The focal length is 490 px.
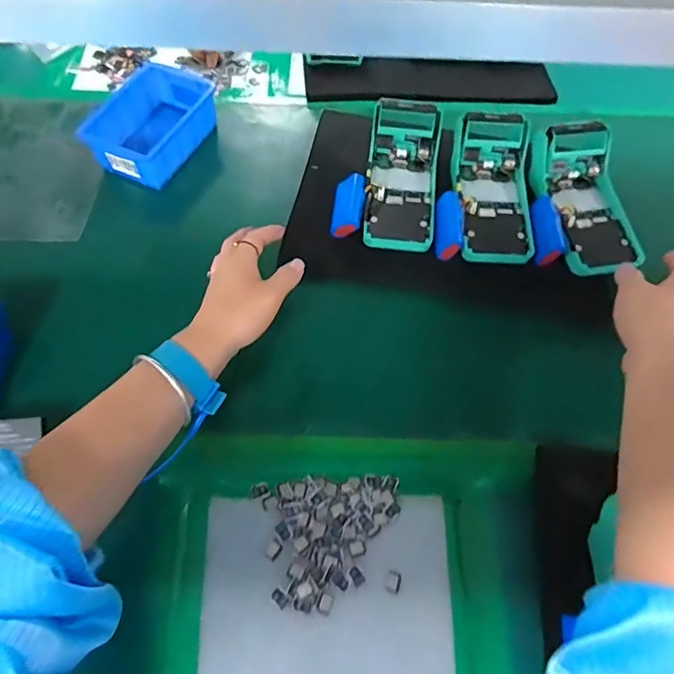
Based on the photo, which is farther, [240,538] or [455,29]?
[240,538]

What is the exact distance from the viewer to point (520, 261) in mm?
513

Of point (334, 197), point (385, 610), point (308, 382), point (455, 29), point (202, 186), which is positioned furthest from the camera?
point (202, 186)

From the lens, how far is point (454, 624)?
385mm

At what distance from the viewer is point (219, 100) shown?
650 mm

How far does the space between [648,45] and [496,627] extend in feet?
1.288

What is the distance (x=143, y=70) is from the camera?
0.588 metres

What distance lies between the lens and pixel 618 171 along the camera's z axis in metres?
0.677

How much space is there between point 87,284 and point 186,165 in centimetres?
19.1

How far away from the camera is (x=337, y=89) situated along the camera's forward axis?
2.225ft

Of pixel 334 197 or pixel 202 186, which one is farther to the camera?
pixel 202 186

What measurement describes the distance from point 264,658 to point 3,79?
30.98 inches

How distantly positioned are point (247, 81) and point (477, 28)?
0.616m

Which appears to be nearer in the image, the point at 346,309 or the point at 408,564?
the point at 408,564

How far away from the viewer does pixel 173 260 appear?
57.1cm

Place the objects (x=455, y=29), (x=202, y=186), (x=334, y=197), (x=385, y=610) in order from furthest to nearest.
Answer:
(x=202, y=186) > (x=334, y=197) > (x=385, y=610) > (x=455, y=29)

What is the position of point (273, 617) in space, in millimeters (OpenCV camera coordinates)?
(-49, 216, 378)

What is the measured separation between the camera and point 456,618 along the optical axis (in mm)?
387

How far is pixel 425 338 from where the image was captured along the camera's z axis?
0.505m

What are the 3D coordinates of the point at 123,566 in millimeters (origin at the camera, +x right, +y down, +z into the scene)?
(-169, 181, 387)

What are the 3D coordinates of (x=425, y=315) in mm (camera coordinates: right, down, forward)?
(93, -23, 512)

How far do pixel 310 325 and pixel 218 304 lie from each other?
0.383ft

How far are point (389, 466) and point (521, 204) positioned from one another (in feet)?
1.061
